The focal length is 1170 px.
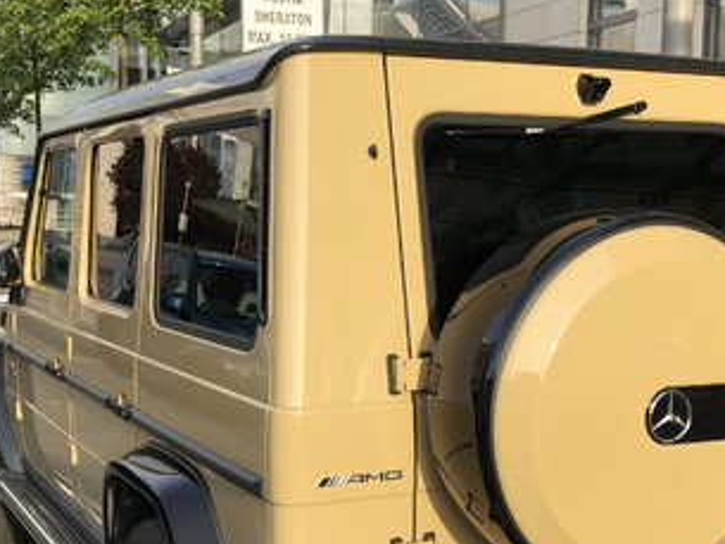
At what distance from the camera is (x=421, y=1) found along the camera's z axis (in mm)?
20666

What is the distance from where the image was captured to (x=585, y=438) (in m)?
2.48

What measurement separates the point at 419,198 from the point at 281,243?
348mm

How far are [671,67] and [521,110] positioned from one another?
1.60 feet

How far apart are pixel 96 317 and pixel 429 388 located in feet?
5.20

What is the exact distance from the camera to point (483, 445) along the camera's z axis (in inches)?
96.0

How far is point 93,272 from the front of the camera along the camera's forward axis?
3.95 meters

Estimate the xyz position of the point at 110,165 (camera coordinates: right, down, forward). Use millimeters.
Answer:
(-831, -352, 3907)

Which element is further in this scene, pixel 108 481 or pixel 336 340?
pixel 108 481

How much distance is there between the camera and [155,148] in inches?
135

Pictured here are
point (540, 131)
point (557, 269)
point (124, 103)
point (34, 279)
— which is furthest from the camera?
point (34, 279)

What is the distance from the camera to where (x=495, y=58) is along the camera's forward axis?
9.28 ft

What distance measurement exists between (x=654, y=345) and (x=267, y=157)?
97 centimetres

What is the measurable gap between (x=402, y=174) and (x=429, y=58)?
0.29 metres

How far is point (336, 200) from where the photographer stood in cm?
262

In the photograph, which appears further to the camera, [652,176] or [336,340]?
[652,176]

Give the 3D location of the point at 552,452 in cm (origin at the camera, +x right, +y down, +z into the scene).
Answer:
(40, 38, 245)

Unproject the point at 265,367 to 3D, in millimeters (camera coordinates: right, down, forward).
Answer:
(-218, 213, 2618)

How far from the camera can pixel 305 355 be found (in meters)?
2.55

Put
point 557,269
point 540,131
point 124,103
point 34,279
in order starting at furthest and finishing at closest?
point 34,279
point 124,103
point 540,131
point 557,269

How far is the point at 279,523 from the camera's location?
2.53m

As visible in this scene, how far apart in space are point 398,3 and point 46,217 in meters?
17.7

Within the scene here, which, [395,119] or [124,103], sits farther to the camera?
[124,103]
